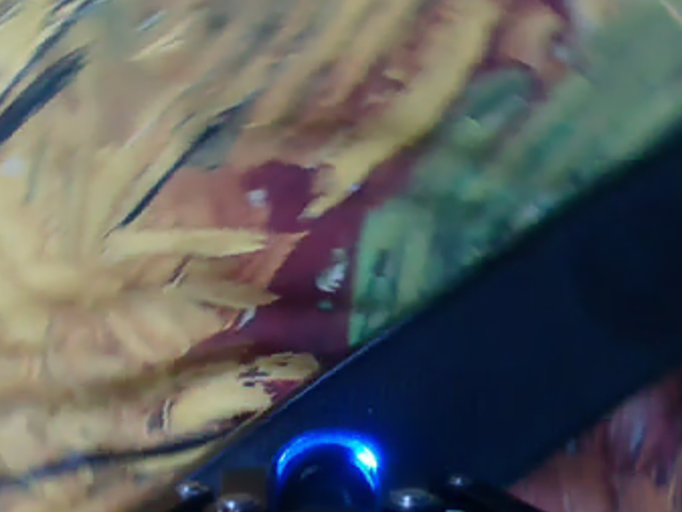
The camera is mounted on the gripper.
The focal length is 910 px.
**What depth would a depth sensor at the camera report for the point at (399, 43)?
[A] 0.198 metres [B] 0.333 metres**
[B]

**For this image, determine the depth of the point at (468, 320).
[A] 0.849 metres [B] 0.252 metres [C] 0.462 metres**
[B]

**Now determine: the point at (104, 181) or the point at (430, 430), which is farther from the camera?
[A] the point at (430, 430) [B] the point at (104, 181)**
[B]

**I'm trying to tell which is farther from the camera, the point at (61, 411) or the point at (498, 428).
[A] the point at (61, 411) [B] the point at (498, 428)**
[A]

